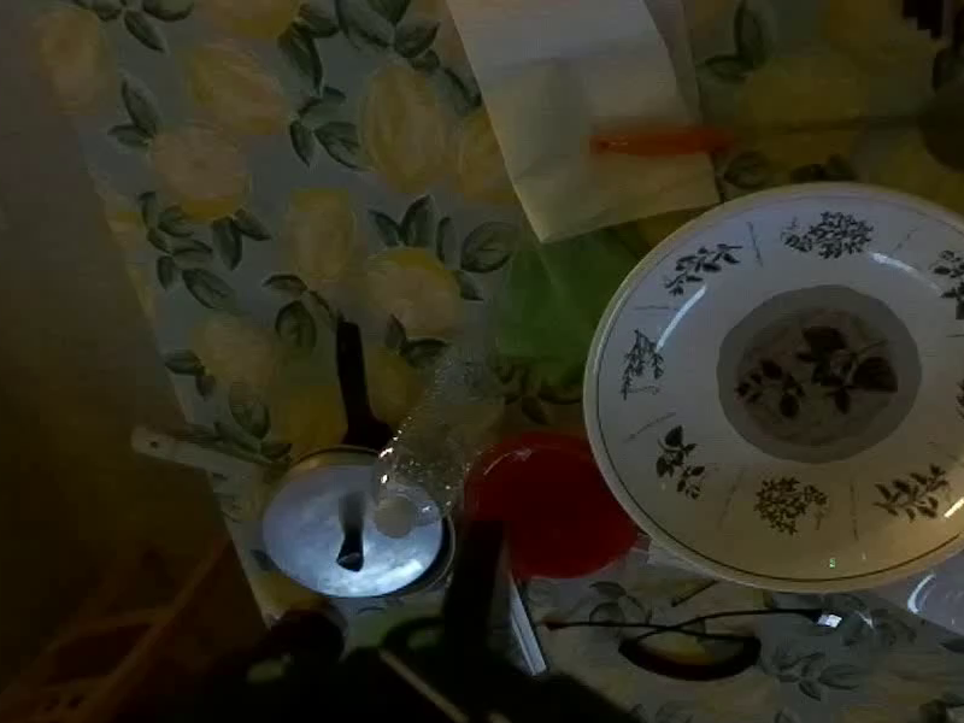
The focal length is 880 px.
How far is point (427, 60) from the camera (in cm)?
61.7
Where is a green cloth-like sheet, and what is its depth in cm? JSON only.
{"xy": [560, 297], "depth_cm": 69.3}
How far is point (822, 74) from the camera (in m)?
0.576
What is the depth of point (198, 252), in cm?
73.1
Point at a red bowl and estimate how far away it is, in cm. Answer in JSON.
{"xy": [550, 504], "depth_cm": 76.6}
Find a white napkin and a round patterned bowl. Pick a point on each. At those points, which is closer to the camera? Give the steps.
White napkin: pixel (580, 70), depth: about 59.5 cm
Round patterned bowl: pixel (820, 504), depth: about 71.3 cm
Comparison: 59.5 < 71.3
Answer: white napkin
